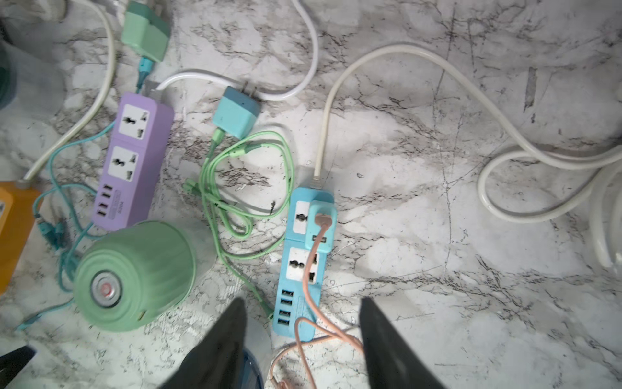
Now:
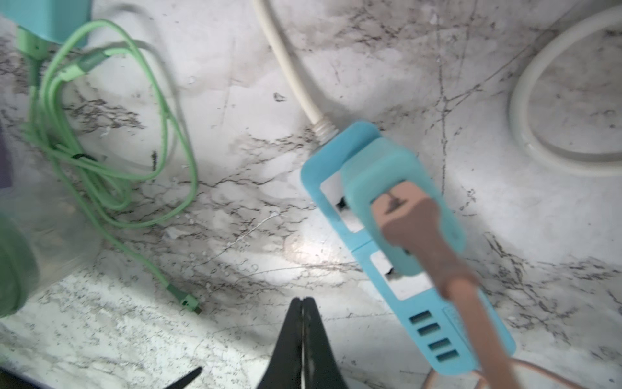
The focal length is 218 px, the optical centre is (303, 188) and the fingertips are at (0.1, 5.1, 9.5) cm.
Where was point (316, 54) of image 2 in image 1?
[381, 156]
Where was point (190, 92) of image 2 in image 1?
[306, 168]
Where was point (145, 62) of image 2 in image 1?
[283, 151]
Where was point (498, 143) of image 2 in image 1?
[475, 205]
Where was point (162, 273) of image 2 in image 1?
[257, 290]
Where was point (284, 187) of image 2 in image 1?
[358, 226]
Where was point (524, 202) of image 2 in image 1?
[492, 237]
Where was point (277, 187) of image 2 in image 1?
[354, 226]
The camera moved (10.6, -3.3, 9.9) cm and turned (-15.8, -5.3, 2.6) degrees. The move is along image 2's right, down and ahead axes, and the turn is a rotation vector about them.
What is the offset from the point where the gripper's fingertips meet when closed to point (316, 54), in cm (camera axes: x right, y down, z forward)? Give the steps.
Same point in image 1: (381, 156)
Lens distortion: small
Without the rotation = (381, 156) rotated by (15.8, 5.3, -2.6) degrees = (410, 83)
Parallax in x = 410 - 316 = 94 px
Pixels from centre = 410 - 303 = 107 px
Depth = (focal length · move right - pixels from centre · move ahead) / parallax = (218 · 10.6 - 107 · 9.9) / 94 = (2310.8 - 1059.3) / 94 = 1251.5 / 94 = 13.3 cm
Right of the camera ≈ 0.8 cm
Down from the camera ≈ -7.6 cm
Offset = (right, down, depth) - fingertips = (0.8, -7.6, 13.3) - (0.1, 5.1, 9.5) = (0.7, -12.7, 3.8) cm
Between the fingers? no
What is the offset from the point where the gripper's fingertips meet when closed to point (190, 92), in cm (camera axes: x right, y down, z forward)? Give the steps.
Same point in image 1: (306, 168)
Lens distortion: small
Without the rotation = (306, 168) rotated by (15.8, 5.3, -2.6) degrees = (325, 103)
Parallax in x = 325 - 190 = 135 px
Pixels from centre = 325 - 303 = 22 px
Depth = (focal length · move right - pixels from centre · move ahead) / parallax = (218 · 10.6 - 22 · 9.9) / 135 = (2310.8 - 217.8) / 135 = 2093 / 135 = 15.5 cm
Right of the camera ≈ -8.0 cm
Down from the camera ≈ -6.4 cm
Offset = (right, down, depth) - fingertips = (-8.0, -6.4, 15.5) - (0.1, 5.1, 9.5) = (-8.1, -11.5, 6.0) cm
Between the fingers? no
